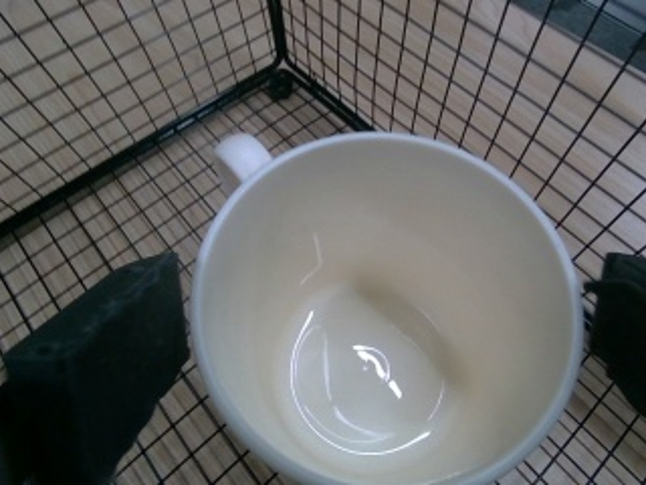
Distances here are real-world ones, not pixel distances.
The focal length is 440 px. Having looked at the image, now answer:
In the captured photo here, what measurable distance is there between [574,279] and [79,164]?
238 millimetres

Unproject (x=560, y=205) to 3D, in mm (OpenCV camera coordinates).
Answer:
(116, -18, 206)

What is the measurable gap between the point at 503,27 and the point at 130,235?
0.832ft

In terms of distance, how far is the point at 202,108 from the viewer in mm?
241

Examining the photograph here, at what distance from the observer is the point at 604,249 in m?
0.194

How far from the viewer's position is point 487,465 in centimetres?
7.4

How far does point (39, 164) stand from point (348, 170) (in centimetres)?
19.4

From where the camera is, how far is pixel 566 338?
7.9 cm

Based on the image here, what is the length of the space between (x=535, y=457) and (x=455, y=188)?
11.2cm

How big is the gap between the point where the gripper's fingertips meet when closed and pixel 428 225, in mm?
28

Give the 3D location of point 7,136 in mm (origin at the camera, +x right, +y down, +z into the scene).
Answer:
(-173, -58, 250)

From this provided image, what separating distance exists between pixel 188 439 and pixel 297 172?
0.384 feet

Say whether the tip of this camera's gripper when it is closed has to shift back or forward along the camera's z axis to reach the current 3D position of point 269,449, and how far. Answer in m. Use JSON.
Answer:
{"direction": "back", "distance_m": 0.033}

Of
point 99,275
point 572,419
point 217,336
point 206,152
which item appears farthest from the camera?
point 206,152

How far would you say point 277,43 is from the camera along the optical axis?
248 millimetres

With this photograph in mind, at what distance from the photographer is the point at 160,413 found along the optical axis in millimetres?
175

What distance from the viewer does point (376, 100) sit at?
245mm

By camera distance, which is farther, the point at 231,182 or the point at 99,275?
the point at 99,275

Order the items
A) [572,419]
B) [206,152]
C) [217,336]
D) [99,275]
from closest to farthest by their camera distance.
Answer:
[217,336], [572,419], [99,275], [206,152]

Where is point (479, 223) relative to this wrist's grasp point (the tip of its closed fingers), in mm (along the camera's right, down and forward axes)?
(27, -12, 6)

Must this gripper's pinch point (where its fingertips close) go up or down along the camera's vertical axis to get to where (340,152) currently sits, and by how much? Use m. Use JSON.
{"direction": "up", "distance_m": 0.030}

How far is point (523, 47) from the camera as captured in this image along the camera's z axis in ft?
0.861

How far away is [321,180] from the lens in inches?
4.81

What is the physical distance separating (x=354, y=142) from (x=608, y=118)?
0.636 ft

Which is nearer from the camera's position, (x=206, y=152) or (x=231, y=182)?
(x=231, y=182)

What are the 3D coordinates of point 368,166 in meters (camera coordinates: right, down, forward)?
(0.013, -0.021, 0.121)

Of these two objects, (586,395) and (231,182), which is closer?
(231,182)
